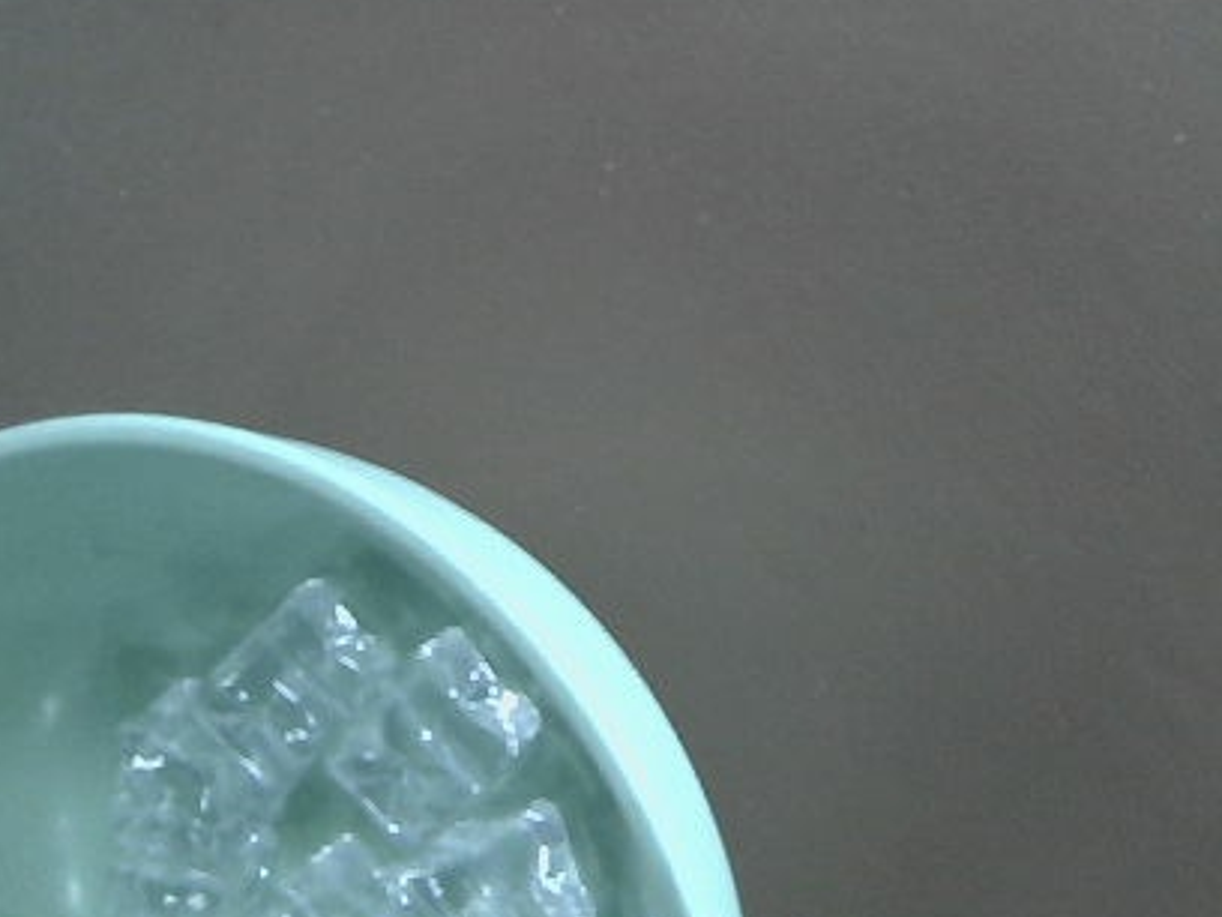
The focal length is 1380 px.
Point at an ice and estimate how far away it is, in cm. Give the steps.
Location: (357, 810)
Edge pixels: (121, 782), (564, 782)
Apparent size = 564 - 121 = 443 px
Physical size ≈ 6.3 cm
Depth = focal length · physical size / apparent size = 1380 · 6.3 / 443 = 19.6 cm
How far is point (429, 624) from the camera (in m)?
0.190
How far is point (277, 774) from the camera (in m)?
0.191
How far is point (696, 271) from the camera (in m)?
0.192
